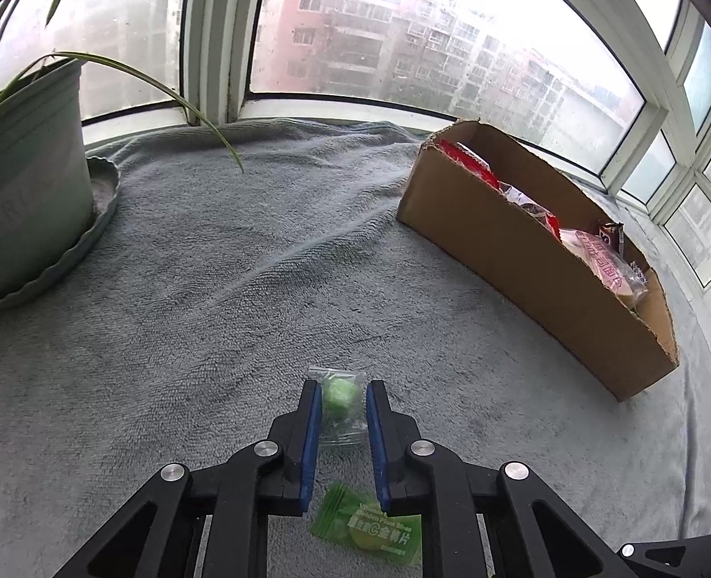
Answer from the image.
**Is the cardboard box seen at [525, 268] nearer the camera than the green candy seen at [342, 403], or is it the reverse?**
green candy

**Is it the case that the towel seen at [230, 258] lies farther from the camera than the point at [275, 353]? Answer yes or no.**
yes

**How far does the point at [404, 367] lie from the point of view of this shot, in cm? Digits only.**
14.6

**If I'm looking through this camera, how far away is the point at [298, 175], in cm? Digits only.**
22.6

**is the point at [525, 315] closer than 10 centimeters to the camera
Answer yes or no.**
no

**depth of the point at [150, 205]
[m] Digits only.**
0.171

